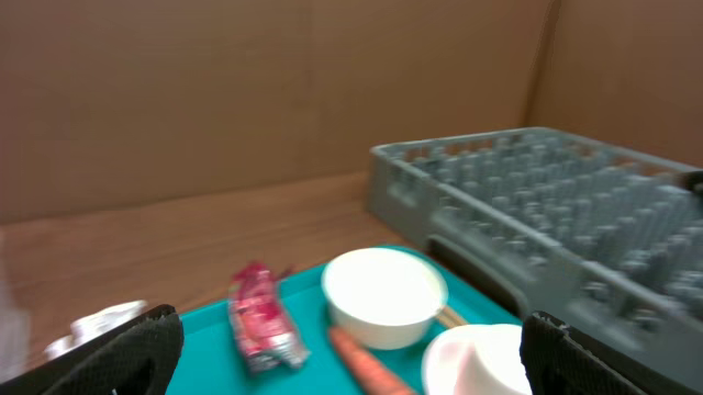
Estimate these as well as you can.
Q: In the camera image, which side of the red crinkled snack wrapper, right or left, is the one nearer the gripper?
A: right
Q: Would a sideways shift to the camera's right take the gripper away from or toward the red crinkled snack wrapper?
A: away from
